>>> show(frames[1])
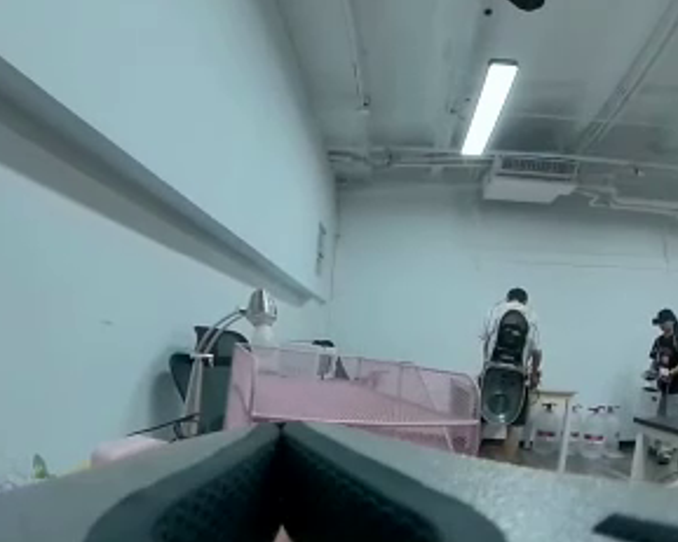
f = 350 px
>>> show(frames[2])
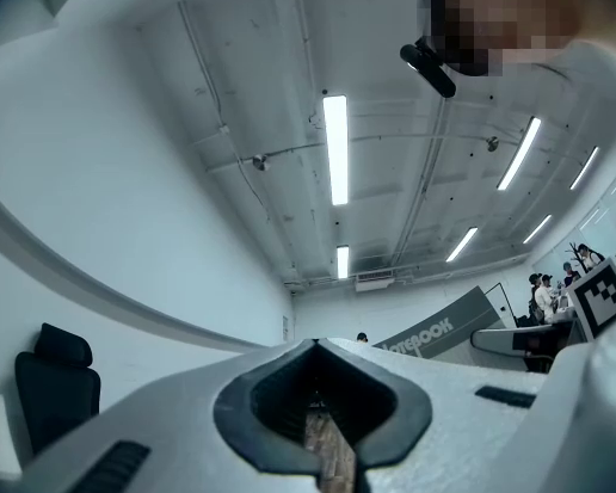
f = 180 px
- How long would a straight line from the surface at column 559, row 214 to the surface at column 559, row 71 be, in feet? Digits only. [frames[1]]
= 6.7
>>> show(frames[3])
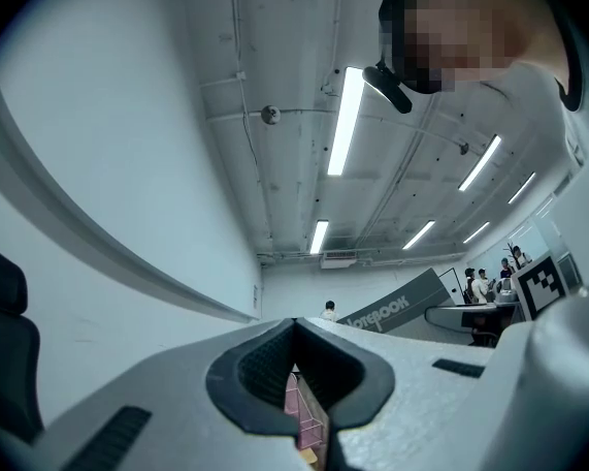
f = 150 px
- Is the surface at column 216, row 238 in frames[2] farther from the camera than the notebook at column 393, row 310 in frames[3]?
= Yes
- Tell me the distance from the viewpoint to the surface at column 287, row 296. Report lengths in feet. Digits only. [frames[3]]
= 14.5
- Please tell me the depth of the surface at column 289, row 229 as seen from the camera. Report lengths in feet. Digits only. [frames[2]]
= 11.0
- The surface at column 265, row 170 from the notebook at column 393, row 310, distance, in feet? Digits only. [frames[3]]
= 8.4
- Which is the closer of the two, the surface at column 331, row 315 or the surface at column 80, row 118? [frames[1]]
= surface at column 80, row 118
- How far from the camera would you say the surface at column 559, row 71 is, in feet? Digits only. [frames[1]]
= 9.2
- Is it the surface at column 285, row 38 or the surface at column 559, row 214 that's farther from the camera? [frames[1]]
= surface at column 559, row 214
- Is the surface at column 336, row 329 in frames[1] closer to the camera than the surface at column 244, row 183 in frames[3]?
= No
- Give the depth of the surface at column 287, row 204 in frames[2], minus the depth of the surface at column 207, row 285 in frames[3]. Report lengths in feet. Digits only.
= 4.6
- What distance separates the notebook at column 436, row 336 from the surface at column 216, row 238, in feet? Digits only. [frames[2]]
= 7.3
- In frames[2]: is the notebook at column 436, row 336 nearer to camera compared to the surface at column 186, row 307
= Yes
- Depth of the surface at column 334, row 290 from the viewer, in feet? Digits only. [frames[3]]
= 14.9
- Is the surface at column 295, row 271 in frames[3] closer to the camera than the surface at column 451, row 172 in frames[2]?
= No
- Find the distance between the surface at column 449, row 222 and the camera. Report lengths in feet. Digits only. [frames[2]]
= 12.4
